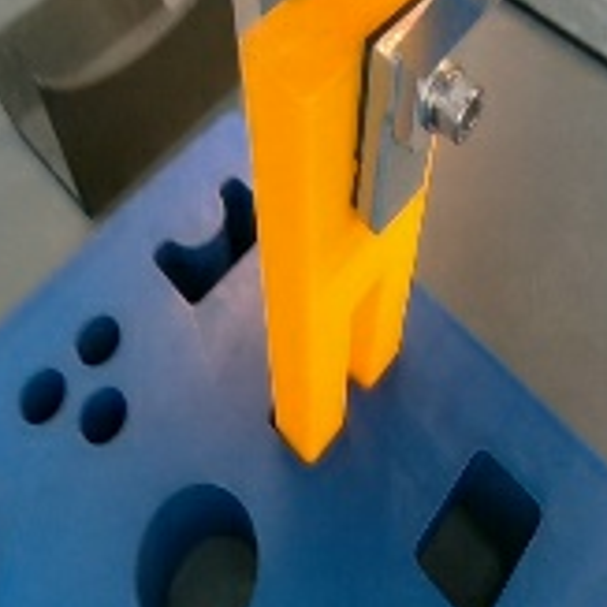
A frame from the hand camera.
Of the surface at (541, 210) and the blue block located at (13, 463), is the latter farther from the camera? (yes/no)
no
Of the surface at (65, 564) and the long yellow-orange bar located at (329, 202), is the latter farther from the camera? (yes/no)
no
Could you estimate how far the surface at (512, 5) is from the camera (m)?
0.394 m
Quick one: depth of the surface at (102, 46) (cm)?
37.4 cm
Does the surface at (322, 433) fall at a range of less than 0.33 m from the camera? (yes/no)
yes
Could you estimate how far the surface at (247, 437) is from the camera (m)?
0.222 m
